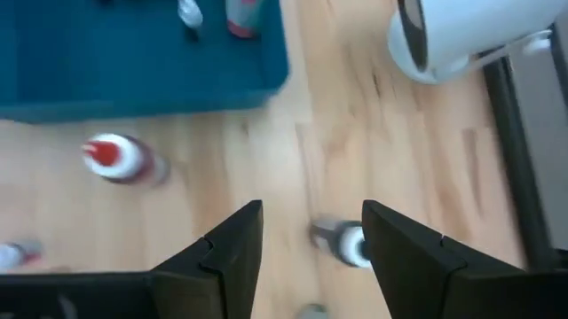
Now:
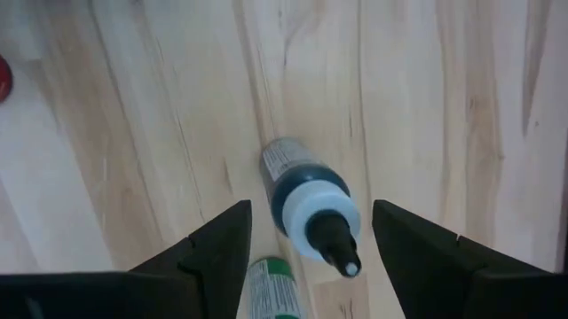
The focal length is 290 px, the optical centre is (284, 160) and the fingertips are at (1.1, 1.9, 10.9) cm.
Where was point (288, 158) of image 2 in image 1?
[336, 219]
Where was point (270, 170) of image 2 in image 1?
[324, 227]
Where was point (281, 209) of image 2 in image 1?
[338, 245]
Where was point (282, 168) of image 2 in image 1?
[333, 226]
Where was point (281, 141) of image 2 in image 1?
[326, 214]
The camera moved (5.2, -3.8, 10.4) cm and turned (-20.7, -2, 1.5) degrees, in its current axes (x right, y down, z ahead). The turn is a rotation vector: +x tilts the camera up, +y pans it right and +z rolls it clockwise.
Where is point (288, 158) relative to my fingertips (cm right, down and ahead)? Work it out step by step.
Same point in image 1: (336, 219)
Lens distortion: small
With the camera's turn undone = (336, 219) rotated by (20.7, 2, -1.5) degrees = (346, 112)
Shift in x = 346 - 288 = 58 px
Pixels from centre = 346 - 284 = 62 px
Depth = (focal length * move right - pixels from centre * move ahead) / shift = (290 * 5.2 - 62 * 10.4) / 58 = (1508 - 644.8) / 58 = 863.2 / 58 = 14.9 cm
Right of the camera = (x - centre x) * depth / focal length = (288 - 284) * 14.9 / 290 = 0.2 cm
Down from the camera = (y - centre y) * depth / focal length = (158 - 160) * 14.9 / 290 = -0.1 cm
Offset = (right, down, depth) - fingertips = (0.2, -0.1, 14.9) - (1.1, 1.9, 10.9) = (-0.9, -2.0, 4.0) cm
Between the fingers? no
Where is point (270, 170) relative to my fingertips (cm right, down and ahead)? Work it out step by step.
Same point in image 1: (324, 227)
Lens distortion: small
With the camera's turn undone = (324, 227) rotated by (20.7, 2, -1.5) degrees = (334, 120)
Shift in x = 334 - 270 = 64 px
Pixels from centre = 334 - 284 = 50 px
Depth = (focal length * move right - pixels from centre * move ahead) / shift = (290 * 5.2 - 50 * 10.4) / 64 = (1508 - 520) / 64 = 988 / 64 = 15.4 cm
Right of the camera = (x - centre x) * depth / focal length = (270 - 284) * 15.4 / 290 = -0.7 cm
Down from the camera = (y - centre y) * depth / focal length = (170 - 160) * 15.4 / 290 = 0.5 cm
Offset = (right, down, depth) - fingertips = (-0.7, 0.5, 15.4) - (1.1, 1.9, 10.9) = (-1.8, -1.4, 4.5) cm
Between the fingers? no
